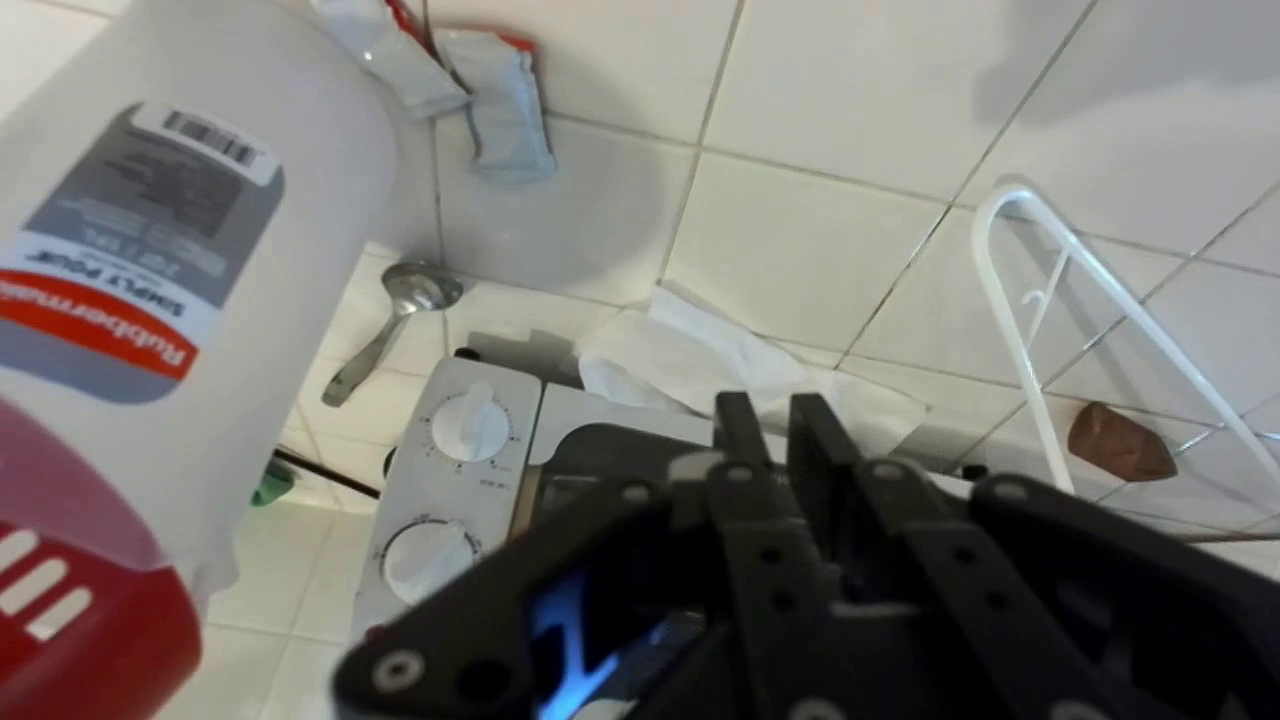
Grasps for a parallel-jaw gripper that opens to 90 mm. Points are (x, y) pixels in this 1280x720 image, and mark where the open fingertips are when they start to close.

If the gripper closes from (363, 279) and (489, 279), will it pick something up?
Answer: Yes

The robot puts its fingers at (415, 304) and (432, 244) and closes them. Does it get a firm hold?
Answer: No

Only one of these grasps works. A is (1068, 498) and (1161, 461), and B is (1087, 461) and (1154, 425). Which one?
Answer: B

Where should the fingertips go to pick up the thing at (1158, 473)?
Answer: [[1068, 466], [1176, 417]]

